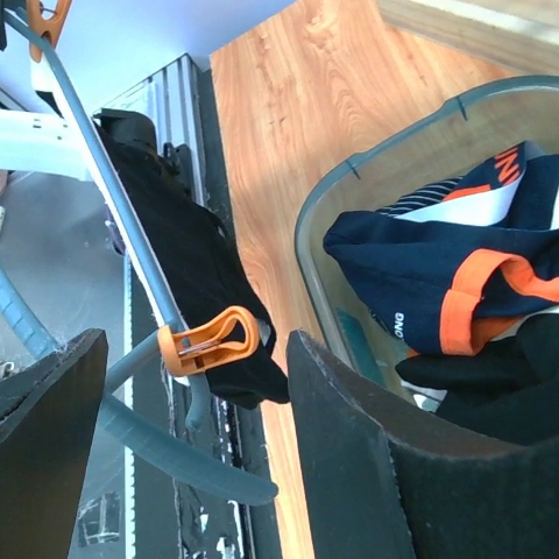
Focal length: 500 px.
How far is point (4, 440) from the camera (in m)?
0.07
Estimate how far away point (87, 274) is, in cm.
70.8
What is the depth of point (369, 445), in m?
0.07
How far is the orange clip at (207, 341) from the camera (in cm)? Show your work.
Real size ≈ 3.4 cm
Endpoints: (162, 355), (257, 327)
Size in the image = √((257 - 162)² + (355 - 327)²) = 99 px
Distance from the camera = focal length × real size / size in the image = 500 × 3.4 / 99 = 17.2 cm
